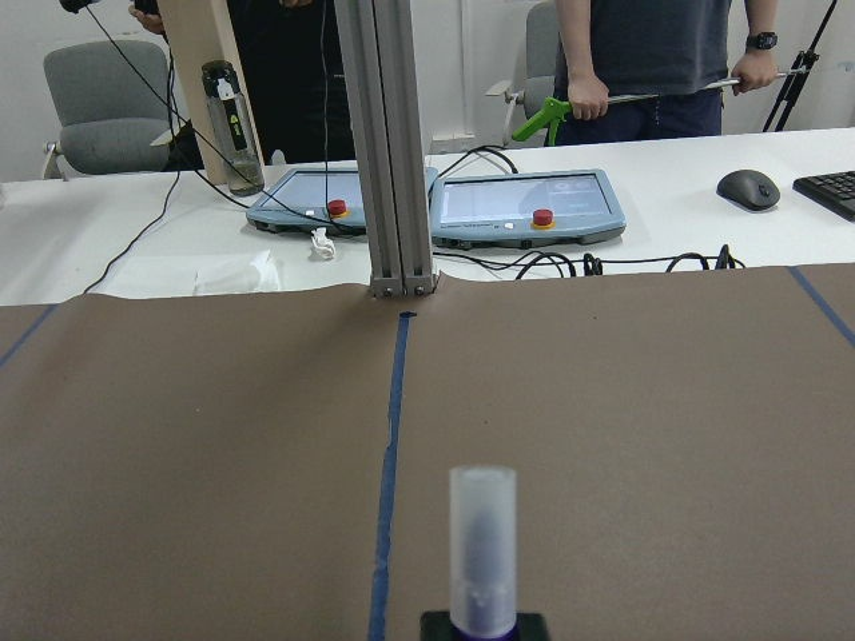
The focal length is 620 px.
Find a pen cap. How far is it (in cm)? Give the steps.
Pixel: (482, 520)
Opposite edges: (450, 552), (515, 552)
Apparent span = 515 - 450 = 65 px
Physical span: about 1.4 cm
Depth = focal length * physical span / apparent span = 620 * 1.4 / 65 = 13.4 cm
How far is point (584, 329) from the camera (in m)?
0.583
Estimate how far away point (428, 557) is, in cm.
39.4
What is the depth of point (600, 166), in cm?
118.8
